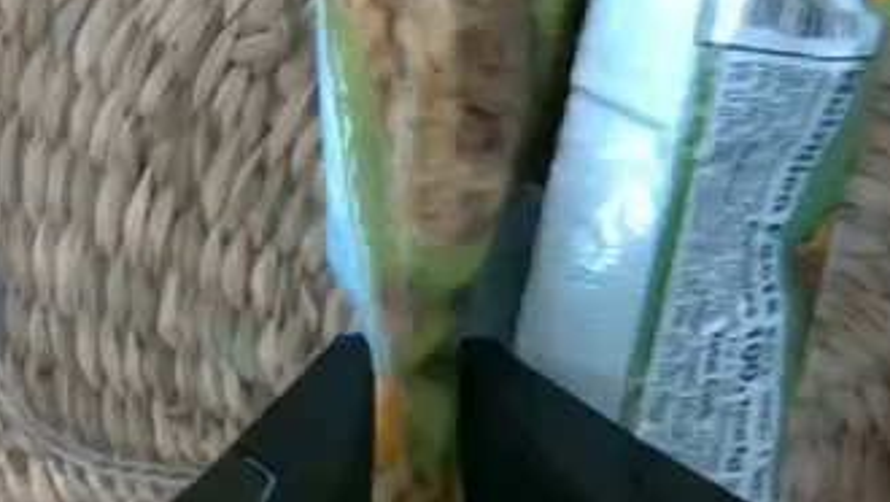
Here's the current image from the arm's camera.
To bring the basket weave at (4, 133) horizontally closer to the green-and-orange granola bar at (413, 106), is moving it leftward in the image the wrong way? yes
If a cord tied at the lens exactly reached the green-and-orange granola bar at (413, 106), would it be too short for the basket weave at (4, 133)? yes
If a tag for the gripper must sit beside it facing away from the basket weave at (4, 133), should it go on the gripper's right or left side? right
